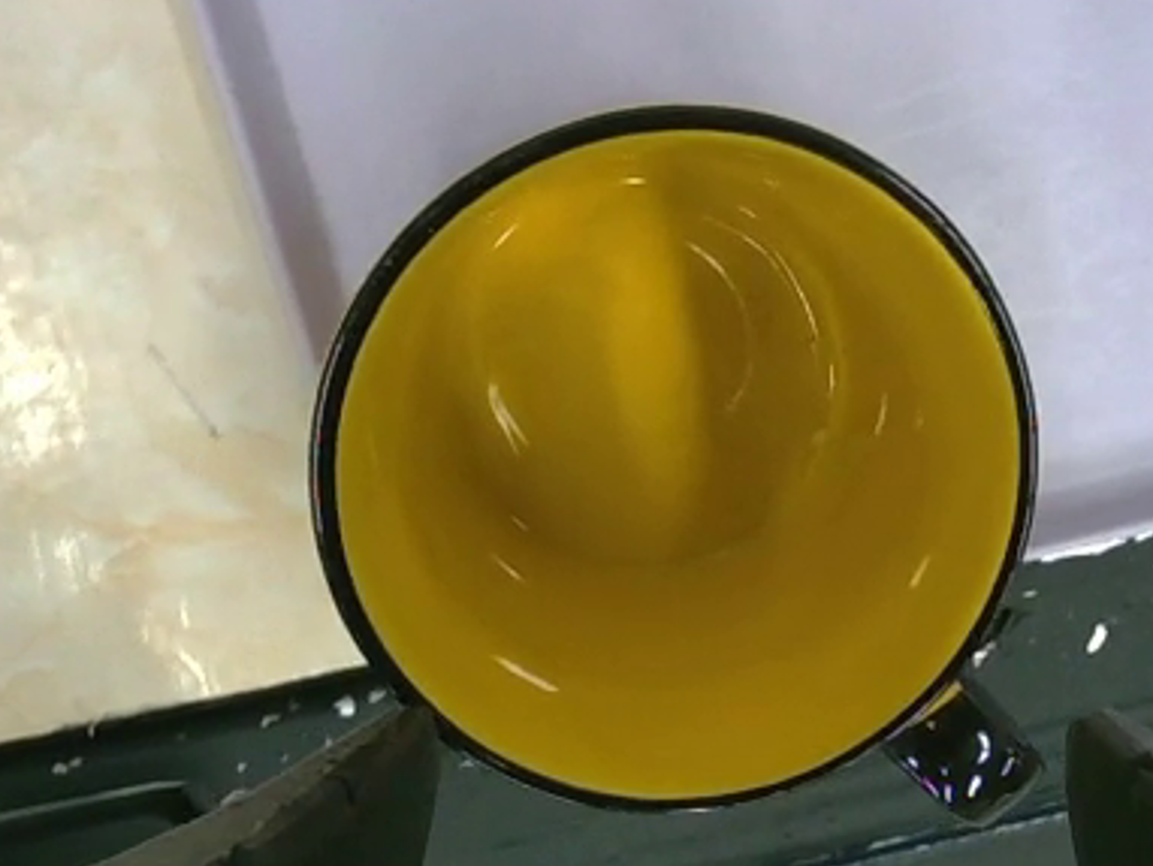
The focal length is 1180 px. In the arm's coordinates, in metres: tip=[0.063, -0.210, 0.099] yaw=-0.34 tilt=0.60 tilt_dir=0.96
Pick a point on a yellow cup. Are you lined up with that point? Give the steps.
Yellow cup: pixel (677, 429)
Spot straight below the gripper: (701, 617)
Gap right in the picture ≈ -0.001 m
Gap up in the picture ≈ 0.028 m
Picture right, in the arm's axes = (cos(yaw), sin(yaw)) = (cos(-0.34), sin(-0.34)) = (0.943, -0.333)
Picture up, in the arm's axes = (-sin(yaw), cos(yaw)) = (0.333, 0.943)
Move = gap right × picture right + gap up × picture up = -0.001 × (0.943, -0.333) + 0.028 × (0.333, 0.943) = (0.008, 0.027) m
Goal = tip + move = (0.063, -0.210) + (0.008, 0.027) = (0.071, -0.183) m
Distance to move = √(0.008² + 0.027²) = 0.028 m
Lined up (within 0.02 m)? 0.028 ≥ 0.02, so no
